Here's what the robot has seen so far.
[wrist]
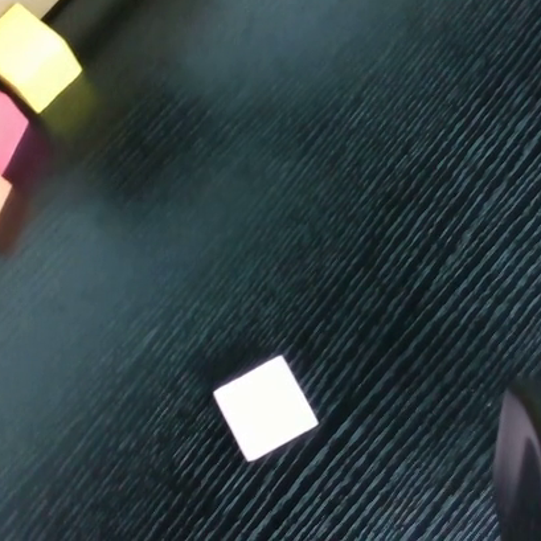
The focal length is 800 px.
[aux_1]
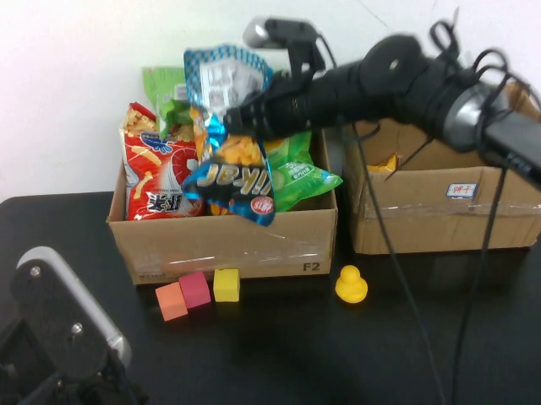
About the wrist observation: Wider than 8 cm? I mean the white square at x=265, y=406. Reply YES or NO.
NO
